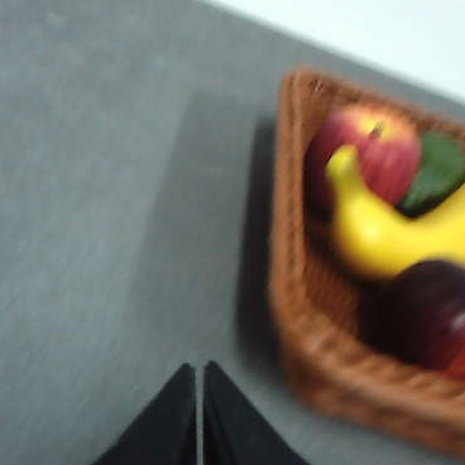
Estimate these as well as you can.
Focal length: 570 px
Q1. If the end effector travels 3 centimetres straight along where it's pointed, does it stop short of the basket at (x=382, y=386)? Write 1 for yes and 0 for no.
A1. 1

Q2. If the end effector travels 10 centimetres straight along where it's pointed, does it stop short of the banana at (x=431, y=226)? Write 1 for yes and 0 for no.
A2. 1

Q3. How far does the banana at (x=431, y=226) sit to either side of the jaws?
A3. Right 13.4 centimetres

Q4. how much left or right till im lined up with the basket at (x=382, y=386)
A4. Right 6.9 centimetres

Q5. Robot, how far up or down in your own frame do you need to shift to line up with the basket at (x=382, y=386)?
A5. Down 5.8 centimetres

